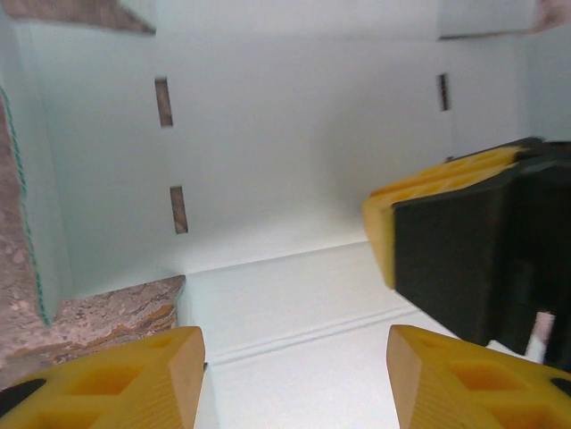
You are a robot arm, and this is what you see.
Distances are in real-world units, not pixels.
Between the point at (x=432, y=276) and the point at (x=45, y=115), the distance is 0.157m.
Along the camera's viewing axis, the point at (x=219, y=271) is 0.156m out.
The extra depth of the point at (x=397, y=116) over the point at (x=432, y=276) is 0.064m.
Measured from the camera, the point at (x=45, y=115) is 0.135m away.
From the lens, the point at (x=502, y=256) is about 0.105m away.
